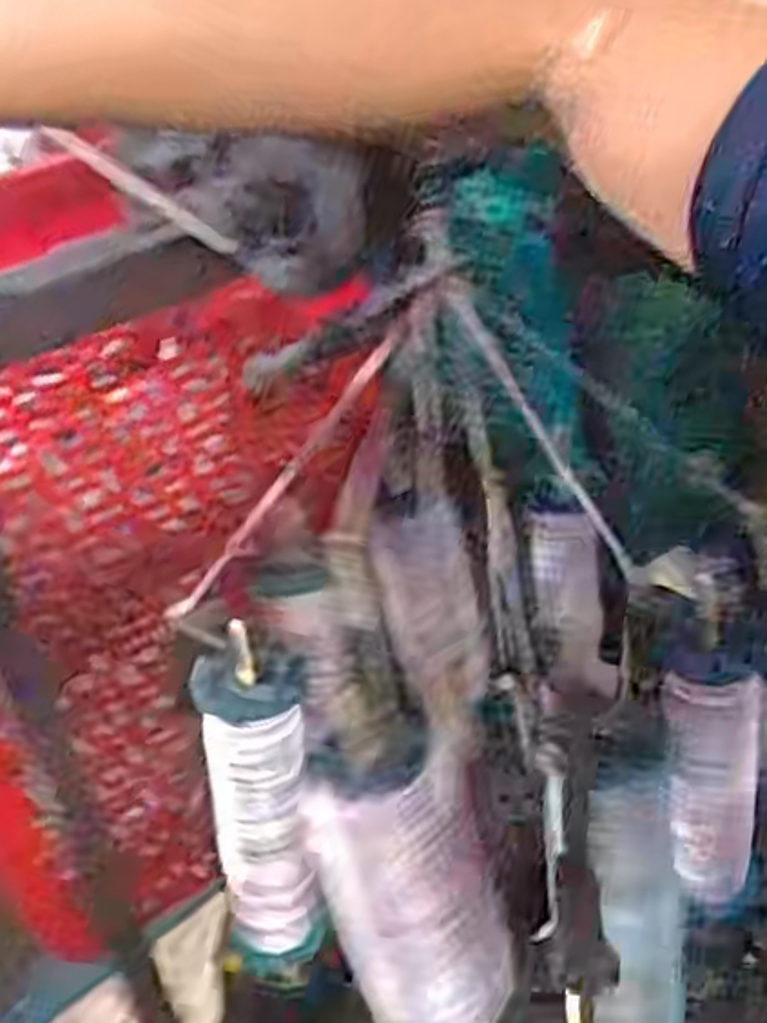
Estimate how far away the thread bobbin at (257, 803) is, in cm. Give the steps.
Edge pixels: (231, 619), (291, 989)
Real size ≈ 16.7 cm
Apparent size = √((291 − 231)² + (989 − 619)²) = 375 px
Focal length ≈ 1240 px
Distance from the camera = focal length × real size ÷ apparent size = 1240 × 16.7 ÷ 375 = 55.2 cm
